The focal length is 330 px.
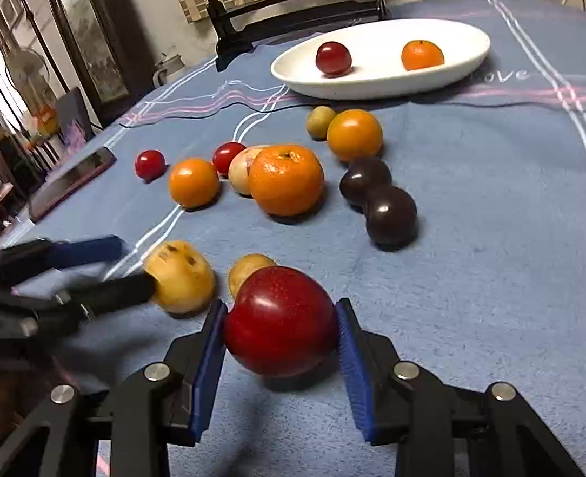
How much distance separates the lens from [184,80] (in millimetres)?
595

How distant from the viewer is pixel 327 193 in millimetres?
210

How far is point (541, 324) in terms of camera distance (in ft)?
0.339

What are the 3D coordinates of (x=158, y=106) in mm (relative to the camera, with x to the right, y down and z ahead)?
(-235, -229, 516)

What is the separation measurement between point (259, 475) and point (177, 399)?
52 millimetres

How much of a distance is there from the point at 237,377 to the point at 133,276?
69 mm

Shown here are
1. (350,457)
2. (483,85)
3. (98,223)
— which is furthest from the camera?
(98,223)

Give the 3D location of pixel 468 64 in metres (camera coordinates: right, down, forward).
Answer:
(0.154, -0.149, 0.230)

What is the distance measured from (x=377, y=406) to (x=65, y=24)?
7.359ft

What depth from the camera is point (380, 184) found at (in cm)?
17.7

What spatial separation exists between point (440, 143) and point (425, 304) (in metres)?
0.124

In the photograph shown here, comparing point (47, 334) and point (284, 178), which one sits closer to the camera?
point (47, 334)

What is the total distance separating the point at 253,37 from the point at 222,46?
0.068 meters

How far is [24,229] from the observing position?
1.211ft

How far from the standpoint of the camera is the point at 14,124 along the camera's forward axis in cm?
252.1

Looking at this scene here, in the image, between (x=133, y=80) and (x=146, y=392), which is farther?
(x=133, y=80)

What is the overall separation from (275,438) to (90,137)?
2193 mm

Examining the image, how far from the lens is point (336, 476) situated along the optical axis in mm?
89

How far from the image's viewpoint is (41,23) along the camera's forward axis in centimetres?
136.6

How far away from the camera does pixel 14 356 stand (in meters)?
0.095

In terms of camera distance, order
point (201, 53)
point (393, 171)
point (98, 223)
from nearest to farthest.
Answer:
1. point (393, 171)
2. point (98, 223)
3. point (201, 53)

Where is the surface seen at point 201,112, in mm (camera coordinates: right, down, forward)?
(-124, -171, 417)

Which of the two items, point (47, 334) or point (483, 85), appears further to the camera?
point (483, 85)
